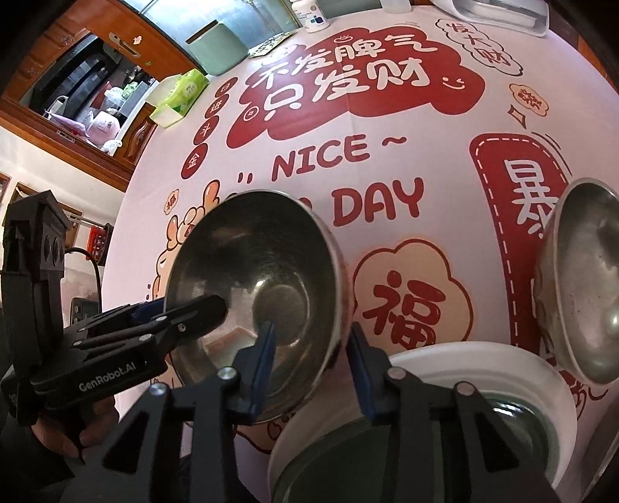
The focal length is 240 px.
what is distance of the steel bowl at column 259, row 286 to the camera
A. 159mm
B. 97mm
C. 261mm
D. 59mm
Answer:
A.
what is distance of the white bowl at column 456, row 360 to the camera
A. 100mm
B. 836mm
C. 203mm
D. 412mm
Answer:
A.
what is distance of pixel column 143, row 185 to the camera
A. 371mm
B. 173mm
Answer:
A.
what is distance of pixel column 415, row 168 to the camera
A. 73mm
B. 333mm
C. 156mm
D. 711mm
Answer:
C.
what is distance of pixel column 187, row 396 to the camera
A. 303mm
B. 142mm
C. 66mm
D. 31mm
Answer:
C.
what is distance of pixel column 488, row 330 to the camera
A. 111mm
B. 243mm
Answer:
A.
